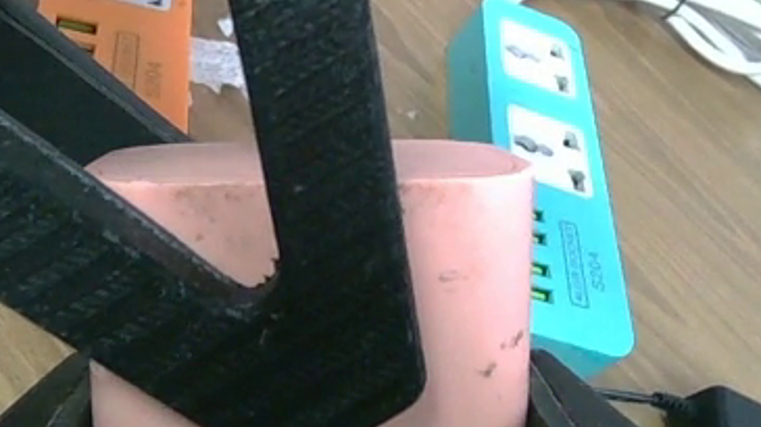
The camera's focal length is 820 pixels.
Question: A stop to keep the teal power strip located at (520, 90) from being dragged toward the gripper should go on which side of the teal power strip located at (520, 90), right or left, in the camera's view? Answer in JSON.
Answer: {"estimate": "left"}

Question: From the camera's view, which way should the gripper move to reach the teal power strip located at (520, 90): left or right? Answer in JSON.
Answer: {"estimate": "right"}

